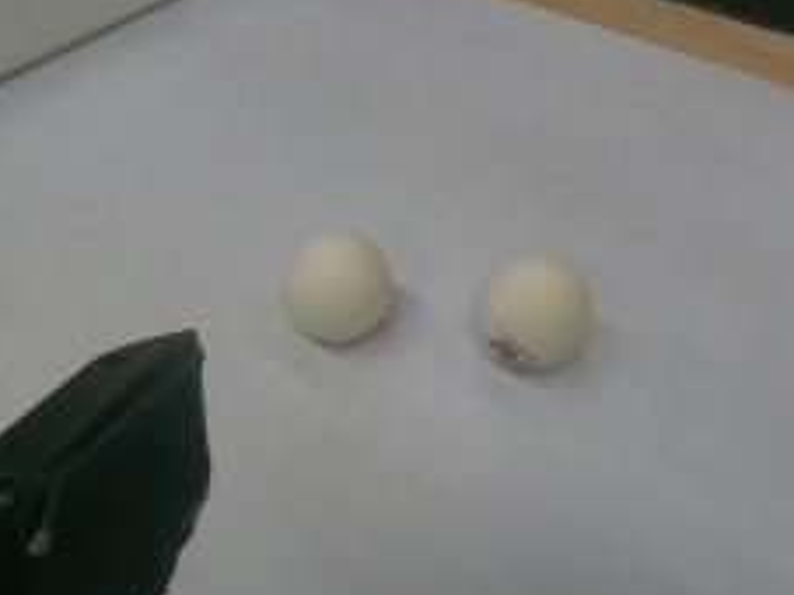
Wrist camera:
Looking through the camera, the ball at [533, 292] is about 9.8 inches away.
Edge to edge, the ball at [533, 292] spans 1.5 inches.
